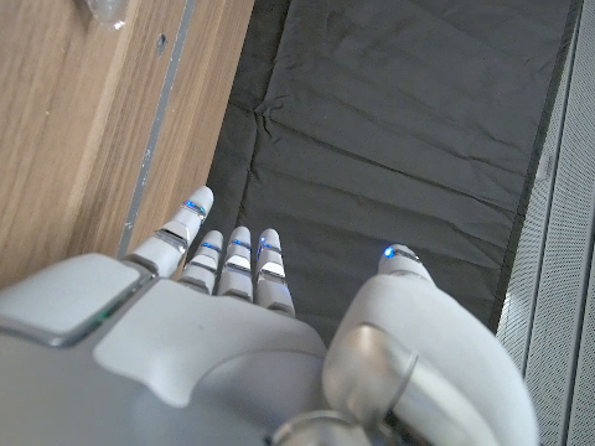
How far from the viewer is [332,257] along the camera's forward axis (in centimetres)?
67.7

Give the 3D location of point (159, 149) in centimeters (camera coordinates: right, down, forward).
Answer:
(-13.8, -6.8, 27.1)

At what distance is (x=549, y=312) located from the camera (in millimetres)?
1334

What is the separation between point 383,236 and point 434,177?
0.20m

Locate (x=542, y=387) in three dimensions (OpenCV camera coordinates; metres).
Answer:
(1.112, 0.693, 1.272)

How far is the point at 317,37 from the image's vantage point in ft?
2.22

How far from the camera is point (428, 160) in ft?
2.44

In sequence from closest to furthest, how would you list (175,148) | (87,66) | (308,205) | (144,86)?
(87,66) → (144,86) → (175,148) → (308,205)

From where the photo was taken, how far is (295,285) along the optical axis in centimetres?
65.2

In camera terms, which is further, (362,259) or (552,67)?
(552,67)

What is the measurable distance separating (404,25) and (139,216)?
786 mm

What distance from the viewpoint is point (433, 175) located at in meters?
0.74

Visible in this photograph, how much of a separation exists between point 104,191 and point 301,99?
54.9 cm

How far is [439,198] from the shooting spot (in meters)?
0.75

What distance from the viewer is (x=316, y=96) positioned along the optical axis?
26.46 inches

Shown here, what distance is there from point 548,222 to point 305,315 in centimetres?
150.7

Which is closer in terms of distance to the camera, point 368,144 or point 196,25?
point 196,25

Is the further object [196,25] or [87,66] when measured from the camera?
[196,25]

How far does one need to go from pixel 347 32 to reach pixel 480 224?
58.6cm

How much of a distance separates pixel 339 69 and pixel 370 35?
122mm

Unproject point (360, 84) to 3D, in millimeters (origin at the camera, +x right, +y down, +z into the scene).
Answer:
(156, -320, 703)

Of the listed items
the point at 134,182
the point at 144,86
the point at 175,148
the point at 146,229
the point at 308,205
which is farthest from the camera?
the point at 308,205

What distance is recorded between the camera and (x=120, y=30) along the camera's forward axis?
172mm
